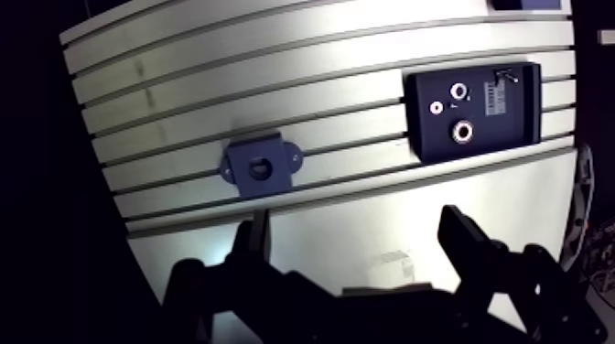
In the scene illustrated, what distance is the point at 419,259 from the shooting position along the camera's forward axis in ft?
1.80

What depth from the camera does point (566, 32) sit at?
403mm

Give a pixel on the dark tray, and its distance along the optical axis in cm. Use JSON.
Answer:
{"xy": [528, 100], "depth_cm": 43.6}

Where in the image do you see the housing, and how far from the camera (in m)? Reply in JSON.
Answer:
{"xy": [260, 166], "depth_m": 0.496}

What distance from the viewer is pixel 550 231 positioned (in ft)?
1.74

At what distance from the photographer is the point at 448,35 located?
421 mm

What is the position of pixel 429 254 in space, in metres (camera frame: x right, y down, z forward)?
(0.226, 0.132, 0.546)

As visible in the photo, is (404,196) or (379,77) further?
(404,196)

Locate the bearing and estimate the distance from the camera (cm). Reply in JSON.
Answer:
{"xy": [461, 133], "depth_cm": 46.7}

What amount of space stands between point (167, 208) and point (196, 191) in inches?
2.30

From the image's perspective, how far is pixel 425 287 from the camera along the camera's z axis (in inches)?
22.53

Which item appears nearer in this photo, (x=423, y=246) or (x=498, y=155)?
(x=498, y=155)

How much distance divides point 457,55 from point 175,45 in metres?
0.39

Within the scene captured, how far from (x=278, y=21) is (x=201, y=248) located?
1.182ft

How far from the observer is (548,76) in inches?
17.13

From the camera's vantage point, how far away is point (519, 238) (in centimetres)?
53.8

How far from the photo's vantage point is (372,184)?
51.0 centimetres

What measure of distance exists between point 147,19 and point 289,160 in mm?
281

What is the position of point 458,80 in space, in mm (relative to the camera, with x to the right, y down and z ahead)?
(230, -132, 440)

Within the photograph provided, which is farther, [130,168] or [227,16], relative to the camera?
[130,168]
